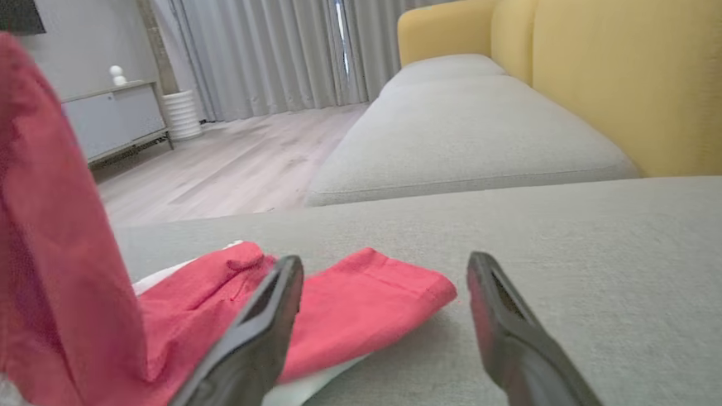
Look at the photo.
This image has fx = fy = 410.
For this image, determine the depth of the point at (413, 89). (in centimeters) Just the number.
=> 141
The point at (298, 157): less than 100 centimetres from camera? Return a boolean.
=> false
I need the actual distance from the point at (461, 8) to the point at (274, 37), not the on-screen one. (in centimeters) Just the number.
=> 184
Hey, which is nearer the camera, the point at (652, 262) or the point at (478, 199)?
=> point at (652, 262)
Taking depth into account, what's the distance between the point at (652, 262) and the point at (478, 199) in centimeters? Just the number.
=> 19
